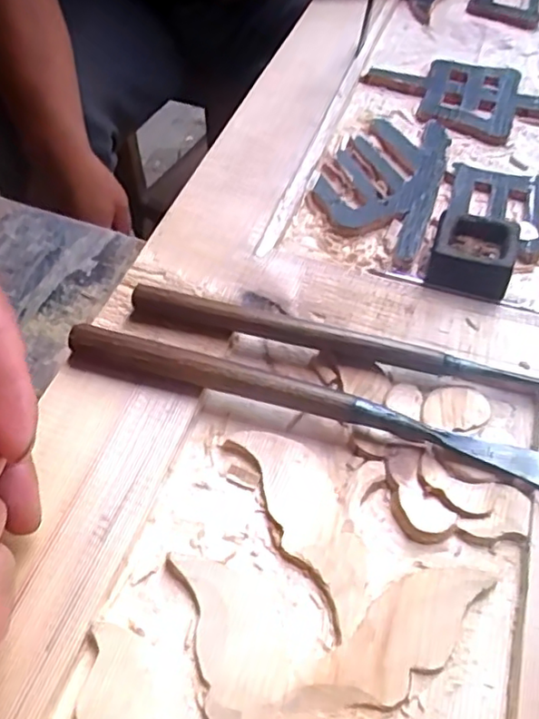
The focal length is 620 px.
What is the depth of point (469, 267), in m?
0.358
